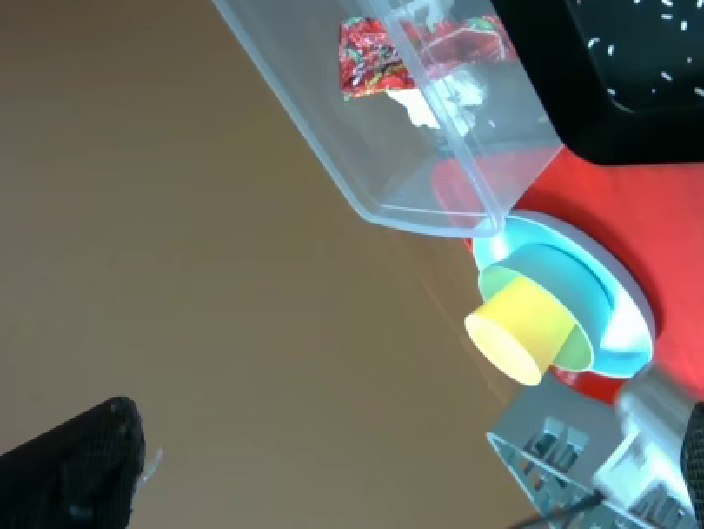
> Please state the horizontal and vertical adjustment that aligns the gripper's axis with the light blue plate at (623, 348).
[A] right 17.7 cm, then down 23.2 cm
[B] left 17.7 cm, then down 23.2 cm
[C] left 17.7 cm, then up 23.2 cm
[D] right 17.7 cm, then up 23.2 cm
[A]
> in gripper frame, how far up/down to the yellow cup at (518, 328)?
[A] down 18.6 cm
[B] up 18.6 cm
[A]
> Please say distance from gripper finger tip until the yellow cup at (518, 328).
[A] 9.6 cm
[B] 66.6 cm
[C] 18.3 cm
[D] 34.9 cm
[D]
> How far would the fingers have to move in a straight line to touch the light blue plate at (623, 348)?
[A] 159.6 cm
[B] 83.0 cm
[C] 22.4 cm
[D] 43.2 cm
[D]
